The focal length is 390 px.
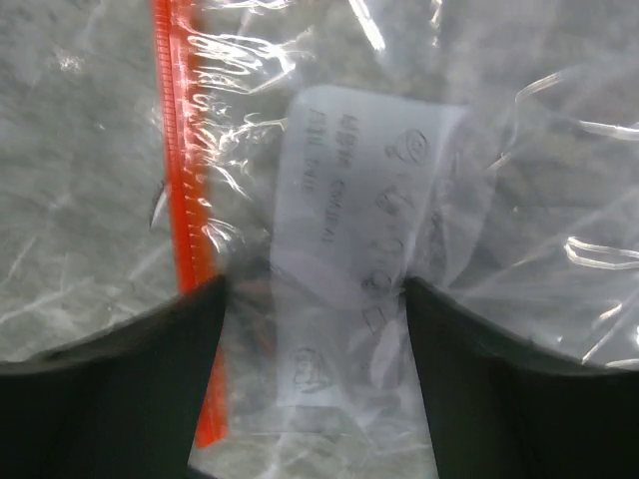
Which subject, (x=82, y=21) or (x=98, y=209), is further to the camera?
(x=98, y=209)

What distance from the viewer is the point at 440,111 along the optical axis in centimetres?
12.7

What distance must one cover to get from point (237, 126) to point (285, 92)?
20 mm

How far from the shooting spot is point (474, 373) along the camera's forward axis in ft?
0.263

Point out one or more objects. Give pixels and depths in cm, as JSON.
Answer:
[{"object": "zipper", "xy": [183, 190], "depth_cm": 13.9}]

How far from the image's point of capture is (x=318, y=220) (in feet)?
0.466

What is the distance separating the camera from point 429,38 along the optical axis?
0.393 ft

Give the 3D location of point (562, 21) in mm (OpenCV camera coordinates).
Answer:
(71, -65, 117)

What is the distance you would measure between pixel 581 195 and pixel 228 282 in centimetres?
13.2

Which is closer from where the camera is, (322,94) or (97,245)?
(322,94)

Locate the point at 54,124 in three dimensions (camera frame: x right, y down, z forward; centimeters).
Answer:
(-9.3, -3.8, 13.2)

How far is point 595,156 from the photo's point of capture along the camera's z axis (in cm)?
13.1

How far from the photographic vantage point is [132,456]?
0.082 meters

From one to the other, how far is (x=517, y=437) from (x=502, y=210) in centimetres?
9.3

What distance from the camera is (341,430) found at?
0.179 m

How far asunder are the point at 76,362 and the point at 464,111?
0.124 meters

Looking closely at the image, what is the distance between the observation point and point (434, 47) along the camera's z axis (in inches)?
4.75
